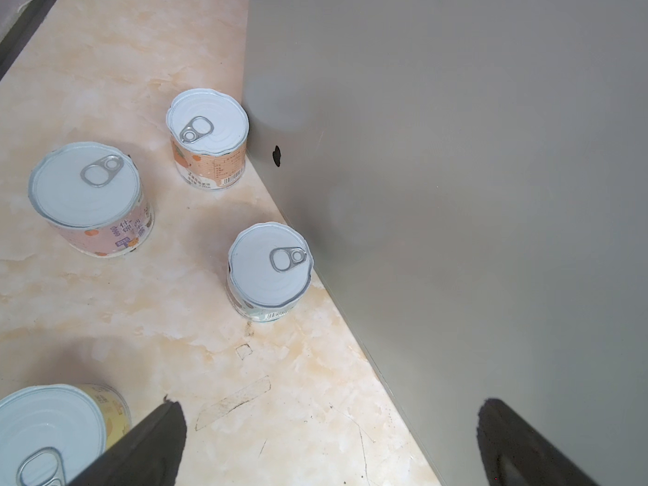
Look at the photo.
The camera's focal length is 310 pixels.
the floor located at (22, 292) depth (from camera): 26 centimetres
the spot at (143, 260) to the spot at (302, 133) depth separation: 5 centimetres
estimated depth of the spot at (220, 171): 32 centimetres
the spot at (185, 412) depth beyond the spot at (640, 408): 14 centimetres
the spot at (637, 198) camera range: 10 centimetres
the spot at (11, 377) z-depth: 24 centimetres
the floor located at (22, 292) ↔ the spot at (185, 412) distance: 16 centimetres
